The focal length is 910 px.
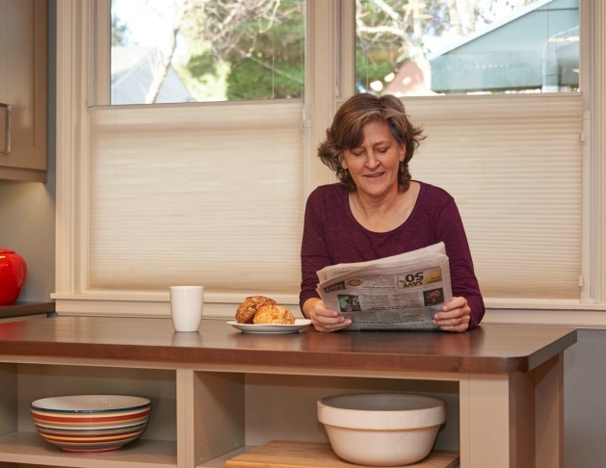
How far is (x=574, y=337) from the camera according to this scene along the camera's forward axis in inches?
82.4

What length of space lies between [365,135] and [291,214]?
1329mm

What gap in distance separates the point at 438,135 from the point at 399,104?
111 centimetres

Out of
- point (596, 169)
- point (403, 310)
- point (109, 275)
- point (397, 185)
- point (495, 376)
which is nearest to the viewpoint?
point (495, 376)

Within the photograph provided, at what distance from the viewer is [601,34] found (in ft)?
10.8

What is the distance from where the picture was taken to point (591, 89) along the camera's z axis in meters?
3.35

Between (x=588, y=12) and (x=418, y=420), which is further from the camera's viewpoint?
(x=588, y=12)

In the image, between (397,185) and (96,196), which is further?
(96,196)

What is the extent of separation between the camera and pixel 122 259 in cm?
393

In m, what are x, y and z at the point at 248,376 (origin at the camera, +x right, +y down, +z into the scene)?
(-0.12, 0.32, 2.03)

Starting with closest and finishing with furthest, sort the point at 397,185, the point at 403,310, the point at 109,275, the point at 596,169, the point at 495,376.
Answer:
the point at 495,376 < the point at 403,310 < the point at 397,185 < the point at 596,169 < the point at 109,275

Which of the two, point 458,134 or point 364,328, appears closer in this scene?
point 364,328

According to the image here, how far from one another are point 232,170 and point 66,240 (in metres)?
0.81

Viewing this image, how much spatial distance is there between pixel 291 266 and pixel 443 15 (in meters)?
1.17

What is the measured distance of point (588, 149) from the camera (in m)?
3.36

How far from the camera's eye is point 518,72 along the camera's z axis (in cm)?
349

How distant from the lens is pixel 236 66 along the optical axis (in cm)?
383

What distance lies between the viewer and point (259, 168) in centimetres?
373

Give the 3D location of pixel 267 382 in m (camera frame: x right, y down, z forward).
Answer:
(-0.08, 0.33, 2.02)

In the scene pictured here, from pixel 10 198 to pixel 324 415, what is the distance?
2.68 m

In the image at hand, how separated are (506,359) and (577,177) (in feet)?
6.42

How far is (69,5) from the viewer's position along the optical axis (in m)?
3.91

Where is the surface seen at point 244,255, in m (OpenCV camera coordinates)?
(-0.24, 0.09, 3.76)
